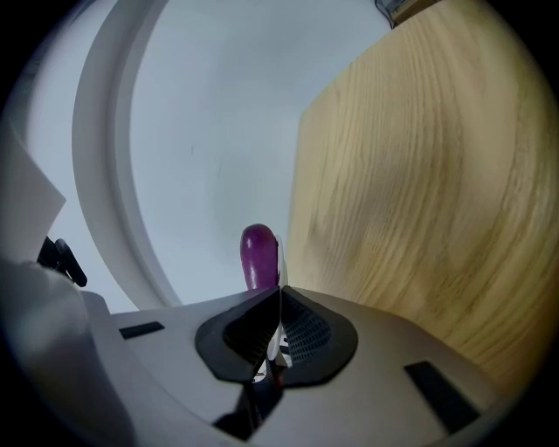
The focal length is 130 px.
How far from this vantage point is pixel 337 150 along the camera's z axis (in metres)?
0.168

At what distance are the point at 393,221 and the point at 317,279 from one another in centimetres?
18.4

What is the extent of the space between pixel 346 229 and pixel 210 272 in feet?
1.974

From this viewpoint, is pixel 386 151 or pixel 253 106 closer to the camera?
pixel 386 151

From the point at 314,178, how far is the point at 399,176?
7.14 inches

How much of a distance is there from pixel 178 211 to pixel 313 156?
0.471 meters

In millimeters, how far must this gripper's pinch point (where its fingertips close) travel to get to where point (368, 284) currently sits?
97

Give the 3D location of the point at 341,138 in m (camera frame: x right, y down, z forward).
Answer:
(0.086, -0.117, 0.157)

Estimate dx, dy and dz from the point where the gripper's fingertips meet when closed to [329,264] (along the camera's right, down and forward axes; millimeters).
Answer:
(85, 13, 87)

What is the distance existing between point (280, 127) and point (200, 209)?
37.1cm

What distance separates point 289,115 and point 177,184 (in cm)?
41.8

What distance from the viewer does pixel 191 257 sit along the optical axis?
49.6 cm

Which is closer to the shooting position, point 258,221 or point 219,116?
point 219,116

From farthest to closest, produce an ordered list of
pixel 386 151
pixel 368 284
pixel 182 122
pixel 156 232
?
pixel 156 232
pixel 182 122
pixel 368 284
pixel 386 151

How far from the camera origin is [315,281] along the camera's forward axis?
0.240 m

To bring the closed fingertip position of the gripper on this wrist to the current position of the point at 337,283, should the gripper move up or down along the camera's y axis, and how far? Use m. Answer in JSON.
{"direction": "down", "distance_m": 0.034}

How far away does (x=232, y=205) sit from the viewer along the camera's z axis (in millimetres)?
426

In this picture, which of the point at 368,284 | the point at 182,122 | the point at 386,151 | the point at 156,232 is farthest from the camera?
the point at 156,232

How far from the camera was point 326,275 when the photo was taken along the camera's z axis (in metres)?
0.202

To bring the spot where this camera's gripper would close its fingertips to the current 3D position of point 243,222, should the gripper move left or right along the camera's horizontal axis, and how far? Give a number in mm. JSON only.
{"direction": "left", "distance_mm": 123}

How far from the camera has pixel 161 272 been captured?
0.518m

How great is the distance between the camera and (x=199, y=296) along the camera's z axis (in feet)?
2.009

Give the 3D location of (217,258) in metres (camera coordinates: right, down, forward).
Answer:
(-0.263, 0.156, 0.512)

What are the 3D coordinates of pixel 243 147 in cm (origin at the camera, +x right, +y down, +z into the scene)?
(-10.9, -21.9, 35.4)

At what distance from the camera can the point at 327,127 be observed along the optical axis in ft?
0.619

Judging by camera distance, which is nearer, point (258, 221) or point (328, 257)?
point (328, 257)

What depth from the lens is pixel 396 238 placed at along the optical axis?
0.085 metres
